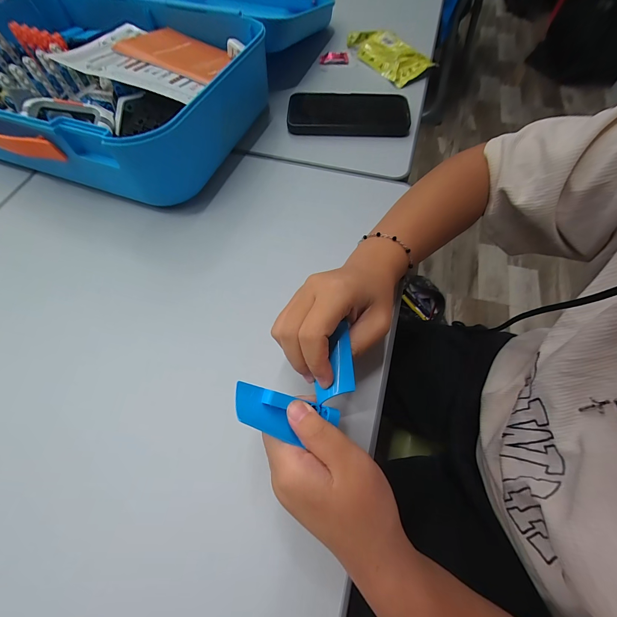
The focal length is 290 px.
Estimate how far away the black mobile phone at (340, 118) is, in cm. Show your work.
Edge pixels: (287, 113), (410, 116)
True size parallel to the image plane ~ 18.5 cm
Size in the image = sqrt((410 - 287)**2 + (116 - 113)**2) = 123 px
Depth = focal length * true size / size in the image = 290 * 18.5 / 123 = 43.6 cm
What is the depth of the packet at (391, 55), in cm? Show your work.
Edge pixels: (353, 32), (416, 79)
True size parallel to the image plane ~ 13.7 cm
Size in the image = sqrt((416 - 353)**2 + (79 - 32)**2) = 79 px
Depth = focal length * true size / size in the image = 290 * 13.7 / 79 = 50.3 cm
